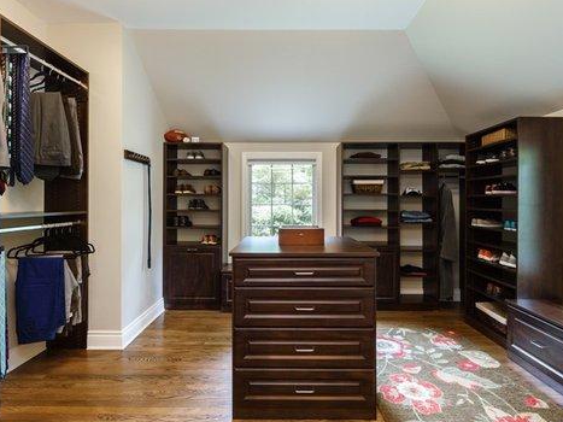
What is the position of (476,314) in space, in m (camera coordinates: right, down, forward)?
(2.02, 1.07, 3.67)

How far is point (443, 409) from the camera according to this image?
2165mm

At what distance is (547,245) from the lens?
298 centimetres

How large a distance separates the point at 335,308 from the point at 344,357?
0.93ft

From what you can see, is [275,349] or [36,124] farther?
[36,124]

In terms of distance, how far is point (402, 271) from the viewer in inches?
174

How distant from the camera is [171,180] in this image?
4622mm

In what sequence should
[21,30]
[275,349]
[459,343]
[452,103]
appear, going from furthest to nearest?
[452,103], [459,343], [21,30], [275,349]

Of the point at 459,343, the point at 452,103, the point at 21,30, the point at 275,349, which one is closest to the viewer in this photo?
the point at 275,349

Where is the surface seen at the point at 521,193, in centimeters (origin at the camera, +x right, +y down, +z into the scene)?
(203, -15, 301)

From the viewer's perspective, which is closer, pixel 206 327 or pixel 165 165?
pixel 206 327

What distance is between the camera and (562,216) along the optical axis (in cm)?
297

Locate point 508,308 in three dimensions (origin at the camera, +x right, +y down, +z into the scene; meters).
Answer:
(1.86, 0.80, 2.90)

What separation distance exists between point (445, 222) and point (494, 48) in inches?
81.9

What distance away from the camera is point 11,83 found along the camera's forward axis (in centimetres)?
230

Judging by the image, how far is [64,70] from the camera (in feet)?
10.2

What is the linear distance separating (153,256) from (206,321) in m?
0.93

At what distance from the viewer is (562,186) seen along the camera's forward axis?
297 centimetres

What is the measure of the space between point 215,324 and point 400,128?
3236 mm

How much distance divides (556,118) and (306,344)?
9.20 feet

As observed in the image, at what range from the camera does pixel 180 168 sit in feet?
15.7

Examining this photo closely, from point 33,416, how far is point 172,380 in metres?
0.81
